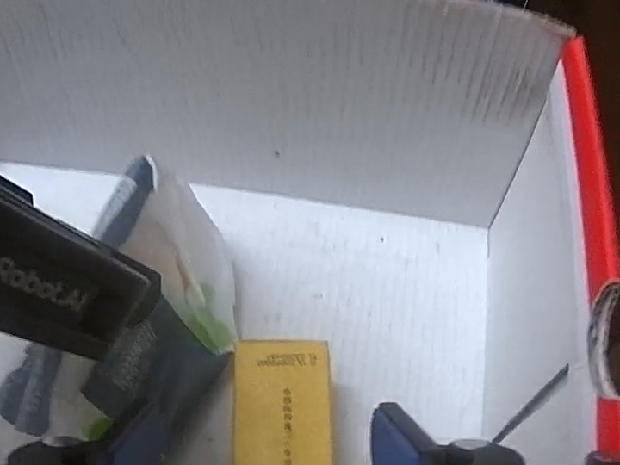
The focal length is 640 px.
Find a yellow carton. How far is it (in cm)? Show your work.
Position in the image: (284, 455)
Endpoints: (232, 458), (335, 458)
Apparent span = 335 - 232 = 103 px
True span ≈ 3.1 cm
Depth = focal length · true span / apparent span = 640 · 3.1 / 103 = 19.3 cm
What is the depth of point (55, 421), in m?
0.162
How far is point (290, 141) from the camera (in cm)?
24.8
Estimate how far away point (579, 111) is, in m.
0.164
